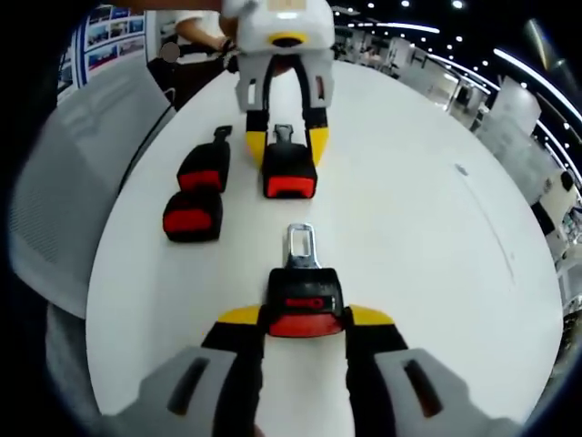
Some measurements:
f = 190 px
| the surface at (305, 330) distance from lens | 0.103 metres |
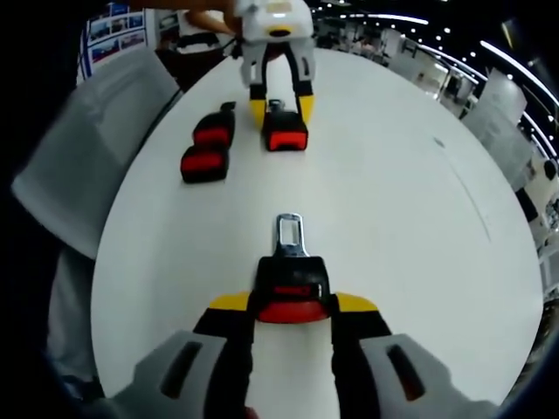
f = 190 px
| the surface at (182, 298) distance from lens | 0.122 metres |
